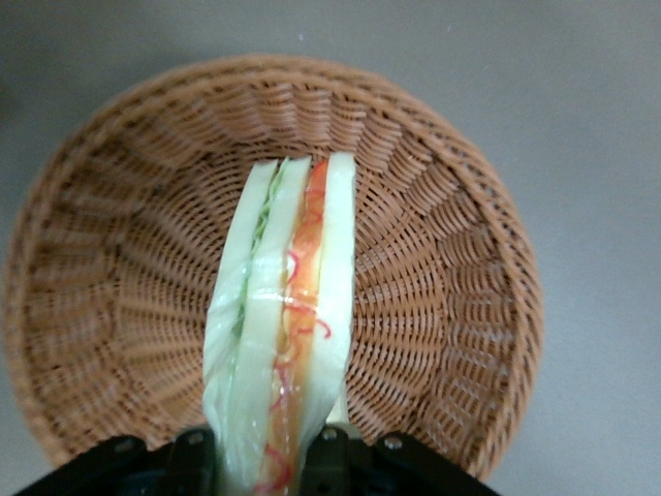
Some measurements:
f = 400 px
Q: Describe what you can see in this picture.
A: A black gripper holds a plastic-wrapped white-bread sandwich over a round brown wicker basket on a plain grey surface.
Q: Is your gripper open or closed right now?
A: It is closed around the sandwich it is holding.
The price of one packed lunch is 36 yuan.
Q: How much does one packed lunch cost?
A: 36 yuan
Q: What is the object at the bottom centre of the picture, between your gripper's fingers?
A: It is a wrapped sandwich with a filling that shows orange and green between slices of white bread.
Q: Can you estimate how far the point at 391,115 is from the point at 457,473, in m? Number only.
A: 0.164
